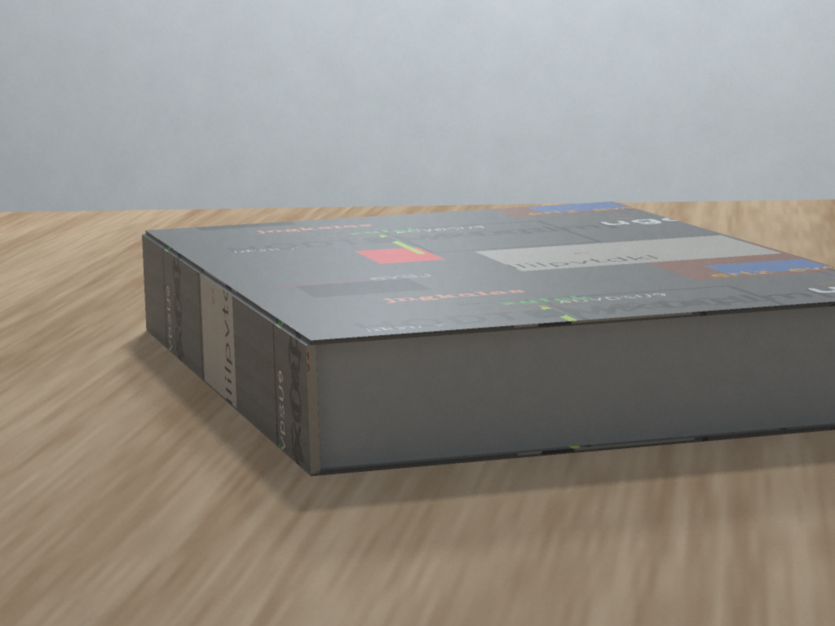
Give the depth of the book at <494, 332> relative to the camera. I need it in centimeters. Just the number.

51.2

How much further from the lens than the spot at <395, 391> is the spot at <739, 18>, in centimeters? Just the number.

250.4

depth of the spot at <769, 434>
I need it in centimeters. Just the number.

52.9

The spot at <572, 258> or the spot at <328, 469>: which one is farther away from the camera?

spot at <572, 258>

